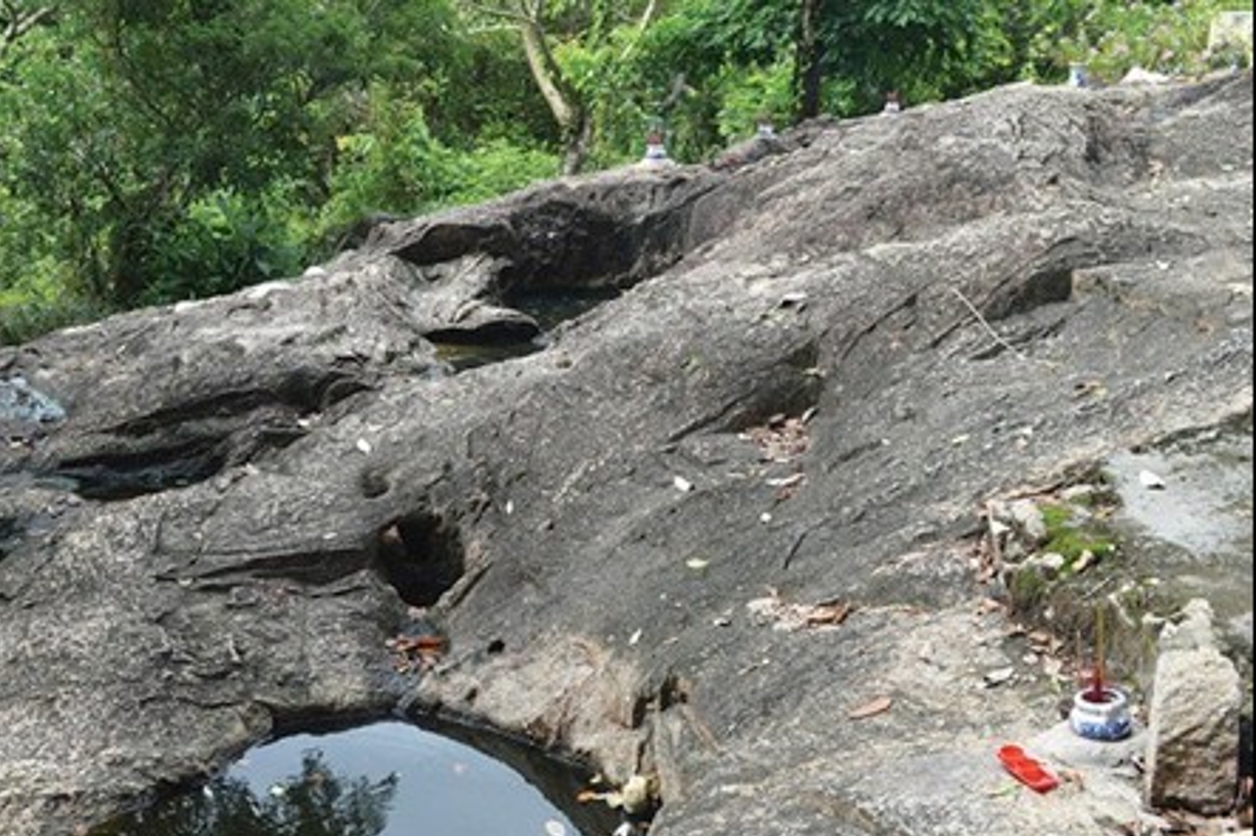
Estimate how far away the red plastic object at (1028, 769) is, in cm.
481.6
